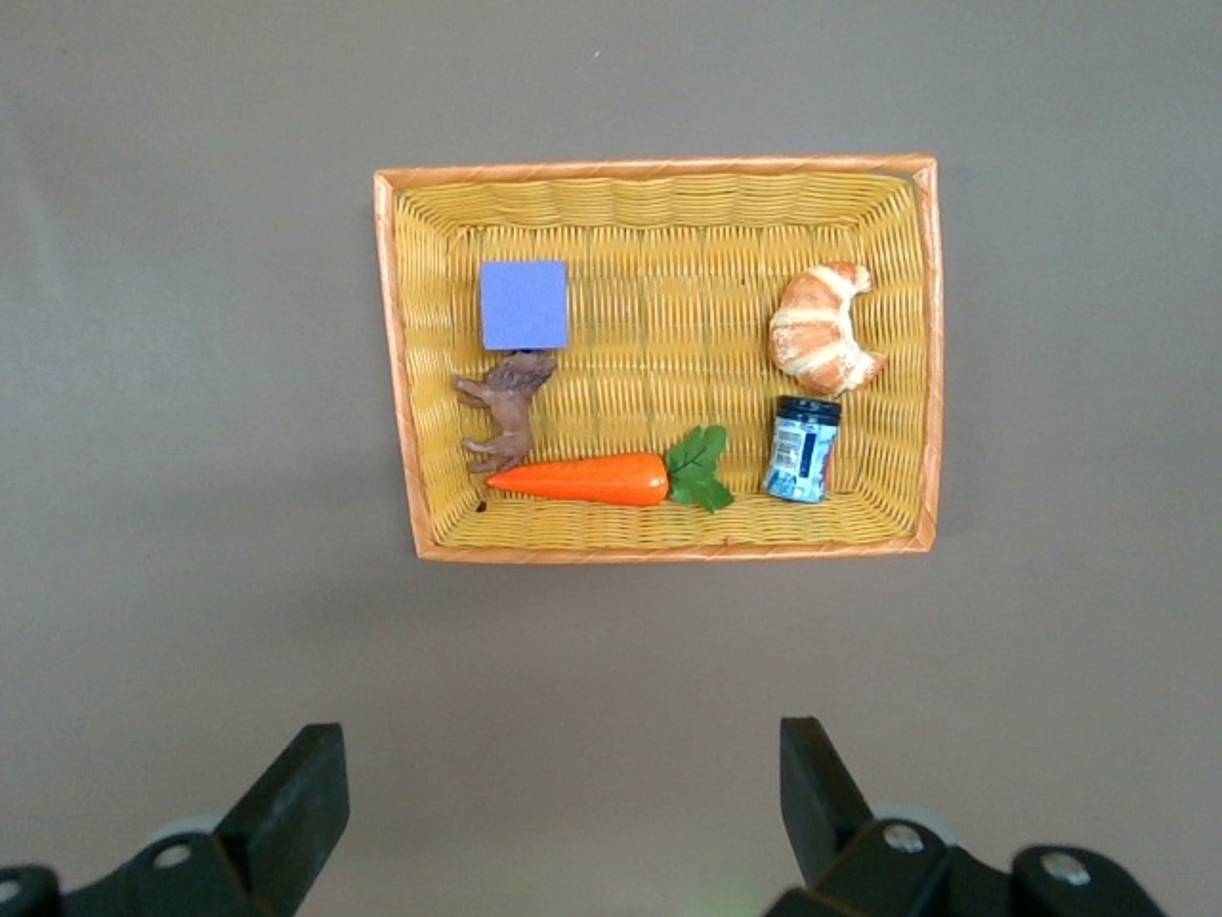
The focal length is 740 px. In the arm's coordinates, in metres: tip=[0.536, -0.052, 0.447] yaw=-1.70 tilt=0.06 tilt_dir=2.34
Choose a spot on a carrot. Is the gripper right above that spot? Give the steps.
Carrot: at (631, 478)
Where the gripper would land: (617, 446)
Offset right in the image: about 0.012 m
Offset up in the image: about -0.022 m
Image right, in the arm's axes = (cos(yaw), sin(yaw)) = (cos(-1.70), sin(-1.70)) = (-0.129, -0.992)
Image up, in the arm's axes = (-sin(yaw), cos(yaw)) = (0.992, -0.129)
Move = offset right * image right + offset up * image up = 0.012 * (-0.129, -0.992) + (-0.022) * (0.992, -0.129) = (-0.023, -0.009) m
Goal = tip + move = (0.536, -0.052) + (-0.023, -0.009) = (0.513, -0.061) m
Length of the move = sqrt((-0.023)^2 + (-0.009)^2) = 0.025 m
Lined up (within 0.02 m)? 0.025 >= 0.02, so no
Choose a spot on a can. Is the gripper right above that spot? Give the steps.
Can: at (808, 421)
Where the gripper would land: (617, 446)
Offset right in the image: about 0.147 m
Offset up in the image: about 0.024 m
Image right, in the arm's axes = (cos(yaw), sin(yaw)) = (cos(-1.70), sin(-1.70)) = (-0.129, -0.992)
Image up, in the arm's axes = (-sin(yaw), cos(yaw)) = (0.992, -0.129)
Move = offset right * image right + offset up * image up = 0.147 * (-0.129, -0.992) + 0.024 * (0.992, -0.129) = (0.005, -0.149) m
Goal = tip + move = (0.536, -0.052) + (0.005, -0.149) = (0.541, -0.201) m
Length of the move = sqrt(0.005^2 + (-0.149)^2) = 0.149 m
Lined up (within 0.02 m)? 0.149 >= 0.02, so no
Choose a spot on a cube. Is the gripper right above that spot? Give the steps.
Cube: at (524, 295)
Where the gripper would land: (617, 446)
Offset right in the image: about -0.064 m
Offset up in the image: about 0.118 m
Image right, in the arm's axes = (cos(yaw), sin(yaw)) = (cos(-1.70), sin(-1.70)) = (-0.129, -0.992)
Image up, in the arm's axes = (-sin(yaw), cos(yaw)) = (0.992, -0.129)
Move = offset right * image right + offset up * image up = -0.064 * (-0.129, -0.992) + 0.118 * (0.992, -0.129) = (0.125, 0.048) m
Goal = tip + move = (0.536, -0.052) + (0.125, 0.048) = (0.661, -0.004) m
Length of the move = sqrt(0.125^2 + 0.048^2) = 0.134 m
Lined up (within 0.02 m)? 0.134 >= 0.02, so no
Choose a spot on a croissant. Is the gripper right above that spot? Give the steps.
Croissant: at (812, 348)
Where the gripper would land: (617, 446)
Offset right in the image: about 0.148 m
Offset up in the image: about 0.079 m
Image right, in the arm's axes = (cos(yaw), sin(yaw)) = (cos(-1.70), sin(-1.70)) = (-0.129, -0.992)
Image up, in the arm's axes = (-sin(yaw), cos(yaw)) = (0.992, -0.129)
Move = offset right * image right + offset up * image up = 0.148 * (-0.129, -0.992) + 0.079 * (0.992, -0.129) = (0.059, -0.157) m
Goal = tip + move = (0.536, -0.052) + (0.059, -0.157) = (0.595, -0.209) m
Length of the move = sqrt(0.059^2 + (-0.157)^2) = 0.168 m
Lined up (within 0.02 m)? 0.168 >= 0.02, so no
